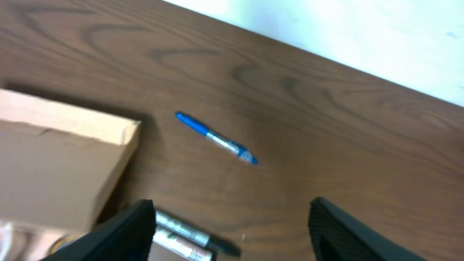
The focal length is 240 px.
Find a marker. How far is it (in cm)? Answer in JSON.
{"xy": [208, 241], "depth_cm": 31.2}
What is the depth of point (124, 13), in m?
0.381
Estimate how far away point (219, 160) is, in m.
0.354
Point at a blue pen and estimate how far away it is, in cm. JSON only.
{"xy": [239, 149], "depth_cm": 36.1}
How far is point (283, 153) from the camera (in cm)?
38.0
